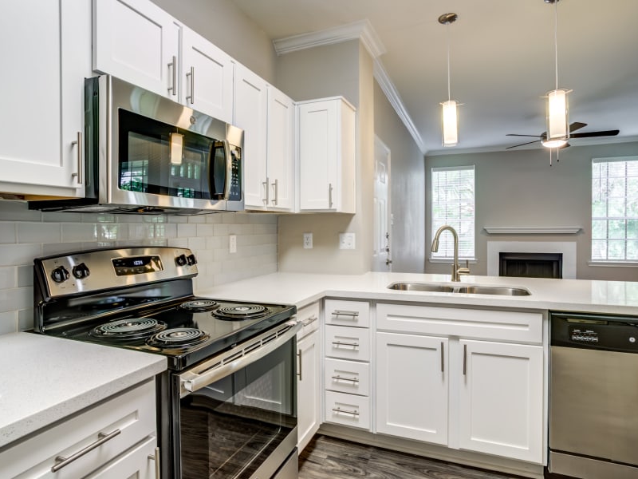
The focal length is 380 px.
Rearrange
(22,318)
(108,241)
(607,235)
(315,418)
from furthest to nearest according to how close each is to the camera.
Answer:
(607,235) > (315,418) > (108,241) > (22,318)

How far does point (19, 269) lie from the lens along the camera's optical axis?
1.24 metres

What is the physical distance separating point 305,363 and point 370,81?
2194mm

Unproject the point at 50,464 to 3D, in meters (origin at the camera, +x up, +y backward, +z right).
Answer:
(-0.45, -0.77, -0.54)

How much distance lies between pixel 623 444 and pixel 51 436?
84.5 inches

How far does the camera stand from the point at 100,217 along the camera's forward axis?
151 cm

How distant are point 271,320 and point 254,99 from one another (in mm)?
1218

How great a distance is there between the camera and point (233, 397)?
4.14ft

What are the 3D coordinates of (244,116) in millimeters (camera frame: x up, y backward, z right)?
(633, -1966, -384)

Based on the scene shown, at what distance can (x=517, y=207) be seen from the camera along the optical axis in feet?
21.7

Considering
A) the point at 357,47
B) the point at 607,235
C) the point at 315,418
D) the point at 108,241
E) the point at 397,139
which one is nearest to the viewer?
the point at 108,241

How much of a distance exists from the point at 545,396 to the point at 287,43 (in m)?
2.72

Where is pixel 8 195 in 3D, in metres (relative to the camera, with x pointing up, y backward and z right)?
(0.13, -1.15, -0.94)

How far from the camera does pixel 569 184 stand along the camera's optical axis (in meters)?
6.33

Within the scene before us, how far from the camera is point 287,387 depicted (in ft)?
5.40

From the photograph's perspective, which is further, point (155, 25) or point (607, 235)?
point (607, 235)

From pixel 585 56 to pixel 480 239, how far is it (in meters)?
3.99

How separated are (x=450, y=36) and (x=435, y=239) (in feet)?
5.24

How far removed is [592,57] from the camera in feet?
10.8

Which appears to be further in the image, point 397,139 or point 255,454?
point 397,139

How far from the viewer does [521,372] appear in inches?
71.6

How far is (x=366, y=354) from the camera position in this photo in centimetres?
209

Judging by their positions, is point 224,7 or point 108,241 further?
point 224,7
